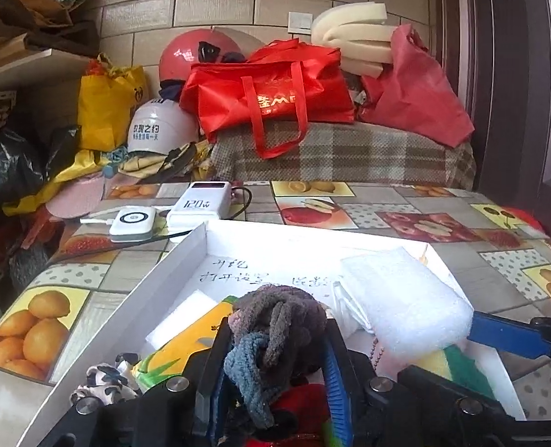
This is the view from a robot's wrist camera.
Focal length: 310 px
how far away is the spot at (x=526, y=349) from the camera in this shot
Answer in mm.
About 109 millimeters

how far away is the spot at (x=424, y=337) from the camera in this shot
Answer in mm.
About 129 millimeters

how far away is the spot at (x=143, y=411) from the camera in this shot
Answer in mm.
About 60 millimeters

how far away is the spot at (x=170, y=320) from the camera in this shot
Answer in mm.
About 227 millimeters

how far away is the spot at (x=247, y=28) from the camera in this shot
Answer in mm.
About 884 millimeters

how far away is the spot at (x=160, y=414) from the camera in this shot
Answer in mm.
About 59 millimeters

